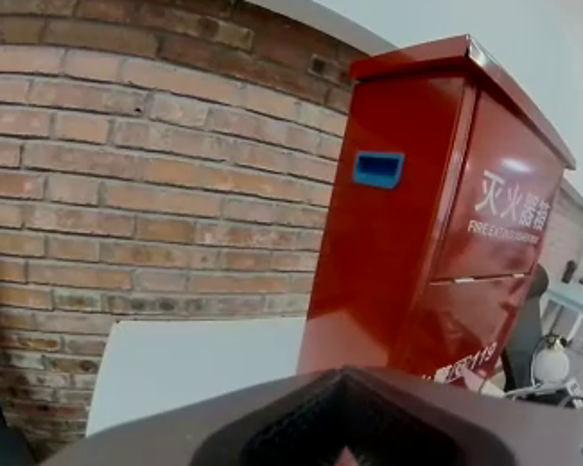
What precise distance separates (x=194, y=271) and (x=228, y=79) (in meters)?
0.406

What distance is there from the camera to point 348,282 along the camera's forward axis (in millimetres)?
317

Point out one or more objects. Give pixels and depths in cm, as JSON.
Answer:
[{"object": "box", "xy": [431, 223], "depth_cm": 21.3}]

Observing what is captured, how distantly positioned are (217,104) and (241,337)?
502 mm

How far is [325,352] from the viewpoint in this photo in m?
0.358

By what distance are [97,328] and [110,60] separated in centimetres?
54.9

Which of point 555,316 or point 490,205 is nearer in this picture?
point 490,205

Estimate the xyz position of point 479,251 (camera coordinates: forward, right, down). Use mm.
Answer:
(249, 203, 21)

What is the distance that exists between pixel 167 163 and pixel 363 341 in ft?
1.550

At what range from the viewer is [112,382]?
1.326ft

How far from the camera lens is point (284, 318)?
0.709 meters

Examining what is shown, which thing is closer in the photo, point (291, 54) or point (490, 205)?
point (490, 205)

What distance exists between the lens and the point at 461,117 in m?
0.190

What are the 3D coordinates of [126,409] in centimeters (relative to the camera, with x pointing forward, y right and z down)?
(36.7, -27.3, 27.6)

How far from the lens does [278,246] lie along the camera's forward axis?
64.7 cm

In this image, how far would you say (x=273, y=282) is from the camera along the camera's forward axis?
0.668 meters

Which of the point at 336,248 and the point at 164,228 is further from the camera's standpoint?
the point at 164,228

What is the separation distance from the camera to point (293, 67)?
536mm
